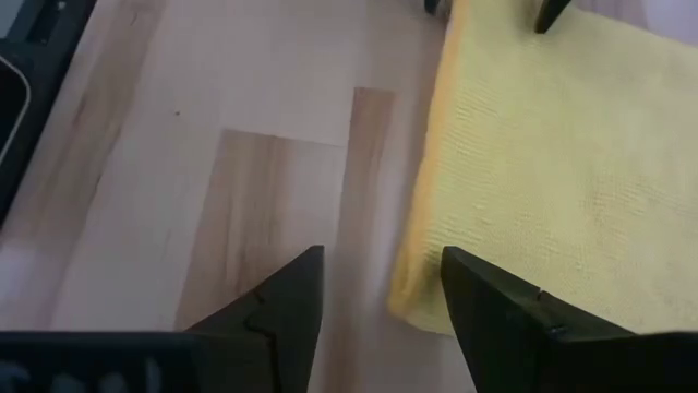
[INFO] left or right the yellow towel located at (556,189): right
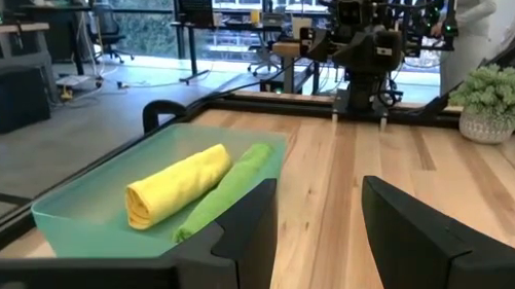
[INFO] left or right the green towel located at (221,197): left
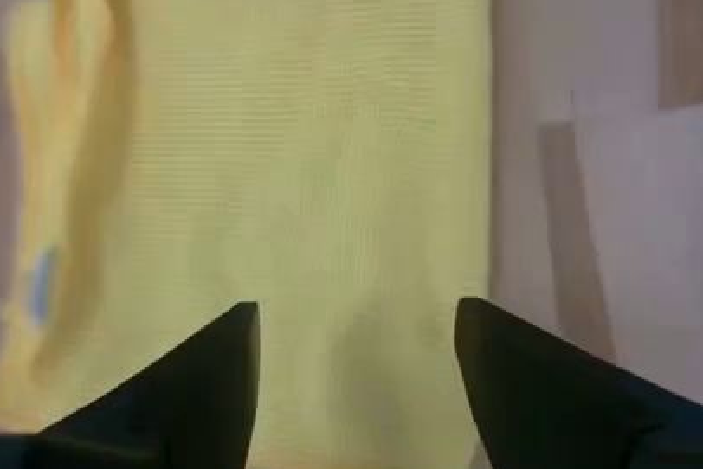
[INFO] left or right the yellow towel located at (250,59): left
